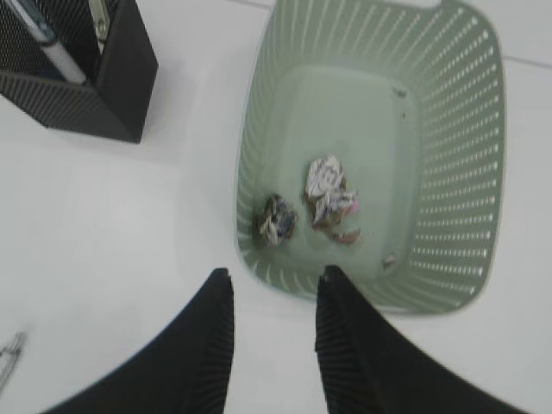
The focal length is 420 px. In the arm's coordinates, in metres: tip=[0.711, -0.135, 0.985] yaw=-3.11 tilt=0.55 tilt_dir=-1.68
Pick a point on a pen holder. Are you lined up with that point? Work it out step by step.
Pen holder: at (106, 107)
Going straight down, the gripper lands at: (252, 261)
Gap right in the image ≈ -0.084 m
Gap up in the image ≈ 0.090 m
Image right, in the arm's axes = (cos(yaw), sin(yaw)) = (cos(-3.11), sin(-3.11)) = (-1.000, -0.032)
Image up, in the arm's axes = (-sin(yaw), cos(yaw)) = (0.032, -1.000)
Move = gap right × image right + gap up × image up = -0.084 × (-1.000, -0.032) + 0.090 × (0.032, -1.000) = (0.087, -0.087) m
New position = tip + move = (0.711, -0.135) + (0.087, -0.087) = (0.798, -0.222) m
Length of the move = √(0.087² + (-0.087)²) = 0.123 m
Lined up (within 0.02 m)? 0.123 ≥ 0.02, so no
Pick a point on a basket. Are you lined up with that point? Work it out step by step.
Basket: at (390, 88)
Going straight down, the gripper lands at: (252, 261)
Gap right in the image ≈ 0.121 m
Gap up in the image ≈ 0.138 m
Image right, in the arm's axes = (cos(yaw), sin(yaw)) = (cos(-3.11), sin(-3.11)) = (-1.000, -0.032)
Image up, in the arm's axes = (-sin(yaw), cos(yaw)) = (0.032, -1.000)
Move = gap right × image right + gap up × image up = 0.121 × (-1.000, -0.032) + 0.138 × (0.032, -1.000) = (-0.117, -0.142) m
New position = tip + move = (0.711, -0.135) + (-0.117, -0.142) = (0.594, -0.277) m
Length of the move = √((-0.117)² + (-0.142)²) = 0.184 m
Lined up (within 0.02 m)? 0.184 ≥ 0.02, so no
